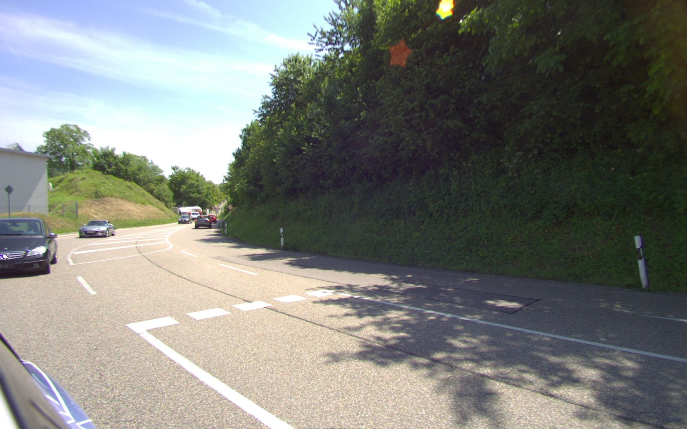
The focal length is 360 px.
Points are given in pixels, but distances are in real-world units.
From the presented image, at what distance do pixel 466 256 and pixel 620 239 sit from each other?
3.62 meters

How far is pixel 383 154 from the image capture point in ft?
57.4

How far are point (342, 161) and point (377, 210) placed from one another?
336cm

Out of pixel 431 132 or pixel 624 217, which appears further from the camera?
pixel 431 132

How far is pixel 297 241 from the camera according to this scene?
1823 centimetres

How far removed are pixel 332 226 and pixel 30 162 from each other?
1281 inches

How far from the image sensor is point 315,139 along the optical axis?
22571 millimetres

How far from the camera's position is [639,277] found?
7.51 meters

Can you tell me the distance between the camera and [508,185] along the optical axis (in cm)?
1145

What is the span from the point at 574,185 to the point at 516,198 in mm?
1585

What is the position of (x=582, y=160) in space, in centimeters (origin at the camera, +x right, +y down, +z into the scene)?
(740, -156, 1082)

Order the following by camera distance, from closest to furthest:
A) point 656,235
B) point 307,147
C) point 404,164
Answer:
point 656,235 < point 404,164 < point 307,147

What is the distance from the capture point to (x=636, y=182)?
358 inches

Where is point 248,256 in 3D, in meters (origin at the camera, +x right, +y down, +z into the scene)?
(-3.18, 1.49, 12.71)

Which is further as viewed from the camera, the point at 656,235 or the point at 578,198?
the point at 578,198

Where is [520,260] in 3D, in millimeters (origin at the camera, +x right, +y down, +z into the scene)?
(4933, 1235, 9683)

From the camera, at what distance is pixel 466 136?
14.3 metres

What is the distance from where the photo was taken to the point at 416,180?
49.3 ft

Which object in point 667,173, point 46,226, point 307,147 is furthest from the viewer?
point 307,147

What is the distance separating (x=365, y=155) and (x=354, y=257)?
6.31m

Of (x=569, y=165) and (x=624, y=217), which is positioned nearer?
(x=624, y=217)

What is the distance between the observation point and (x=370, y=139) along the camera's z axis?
16384 millimetres

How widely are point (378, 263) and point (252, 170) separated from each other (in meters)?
25.0
